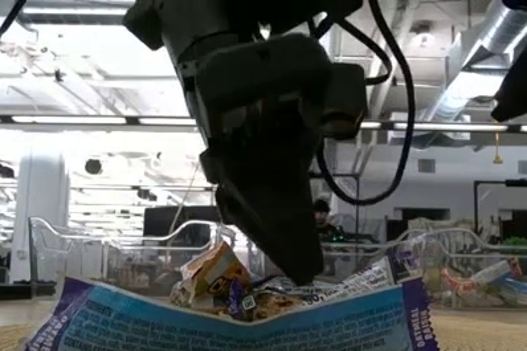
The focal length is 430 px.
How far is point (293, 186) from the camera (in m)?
0.241
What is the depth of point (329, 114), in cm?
28.1
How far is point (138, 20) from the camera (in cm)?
28.6
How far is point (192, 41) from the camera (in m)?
0.260
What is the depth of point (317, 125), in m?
0.294
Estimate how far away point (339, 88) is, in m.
0.268
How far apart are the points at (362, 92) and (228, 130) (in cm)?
8.8
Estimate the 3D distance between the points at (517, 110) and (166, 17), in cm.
27.1
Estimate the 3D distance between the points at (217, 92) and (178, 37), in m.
0.114
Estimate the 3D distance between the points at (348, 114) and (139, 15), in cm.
15.2
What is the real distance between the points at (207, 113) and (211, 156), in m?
0.092
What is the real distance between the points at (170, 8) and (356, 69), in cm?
12.1
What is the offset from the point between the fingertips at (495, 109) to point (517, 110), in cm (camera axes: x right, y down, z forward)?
2.0, -0.1, 0.7
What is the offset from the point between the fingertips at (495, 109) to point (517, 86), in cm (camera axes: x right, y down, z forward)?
0.7, -1.0, -2.1
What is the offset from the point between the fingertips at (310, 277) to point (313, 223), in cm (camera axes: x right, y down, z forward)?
0.2, -3.2, -2.0
